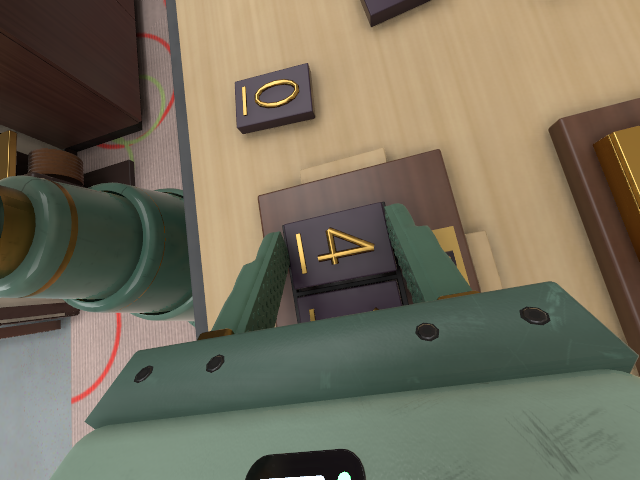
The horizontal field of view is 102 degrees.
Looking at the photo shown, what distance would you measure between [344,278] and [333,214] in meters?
0.038

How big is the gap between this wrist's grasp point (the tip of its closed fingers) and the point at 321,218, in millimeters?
12

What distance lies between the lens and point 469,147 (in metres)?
0.171

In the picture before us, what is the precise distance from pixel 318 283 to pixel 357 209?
0.048 meters

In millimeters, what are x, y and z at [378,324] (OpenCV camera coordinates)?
(14, 20, 61)

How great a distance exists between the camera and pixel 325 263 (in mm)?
152

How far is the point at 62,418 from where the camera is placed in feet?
3.999

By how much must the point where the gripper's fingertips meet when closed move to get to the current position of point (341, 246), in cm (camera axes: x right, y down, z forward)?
(0.4, 0.7, -0.2)

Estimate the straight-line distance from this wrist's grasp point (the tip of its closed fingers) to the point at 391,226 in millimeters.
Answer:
36

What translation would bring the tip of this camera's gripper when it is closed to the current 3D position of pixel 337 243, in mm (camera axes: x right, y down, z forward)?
(2, 6, -1)

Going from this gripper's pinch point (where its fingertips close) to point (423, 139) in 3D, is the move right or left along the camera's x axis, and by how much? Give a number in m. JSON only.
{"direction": "right", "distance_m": 0.062}

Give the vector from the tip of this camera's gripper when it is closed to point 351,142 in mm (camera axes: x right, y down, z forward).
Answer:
(14, -66, 36)

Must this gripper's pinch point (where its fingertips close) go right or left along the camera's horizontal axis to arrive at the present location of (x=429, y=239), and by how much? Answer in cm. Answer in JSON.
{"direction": "right", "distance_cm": 3.5}

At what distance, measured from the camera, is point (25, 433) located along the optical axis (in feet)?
4.102

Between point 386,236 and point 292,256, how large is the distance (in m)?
0.056

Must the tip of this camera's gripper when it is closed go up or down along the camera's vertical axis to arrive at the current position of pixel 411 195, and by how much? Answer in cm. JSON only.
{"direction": "up", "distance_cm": 2.4}

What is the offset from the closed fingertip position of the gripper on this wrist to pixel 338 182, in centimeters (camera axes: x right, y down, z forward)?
(0.4, -3.4, 2.1)

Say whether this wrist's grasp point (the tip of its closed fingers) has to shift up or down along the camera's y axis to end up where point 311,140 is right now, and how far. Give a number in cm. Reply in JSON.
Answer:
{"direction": "up", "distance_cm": 7.0}

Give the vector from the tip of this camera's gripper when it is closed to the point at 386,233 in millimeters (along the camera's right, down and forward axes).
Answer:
(29, 0, -6)

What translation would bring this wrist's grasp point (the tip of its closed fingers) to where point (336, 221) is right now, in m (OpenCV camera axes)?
(0.001, -0.007, 0.001)
